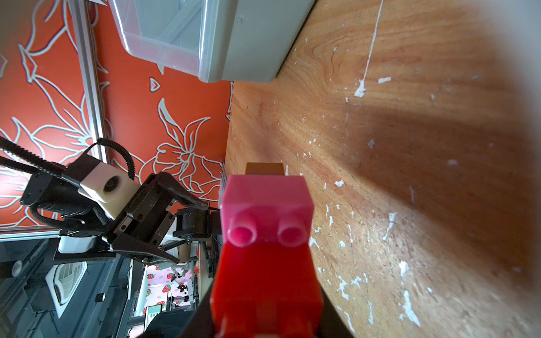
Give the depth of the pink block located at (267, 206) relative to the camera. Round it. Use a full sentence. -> Looking through the camera, the pink block located at (267, 206) is about 7 centimetres away.
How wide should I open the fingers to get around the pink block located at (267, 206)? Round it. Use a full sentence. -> The estimated width of the pink block located at (267, 206) is 3 centimetres.
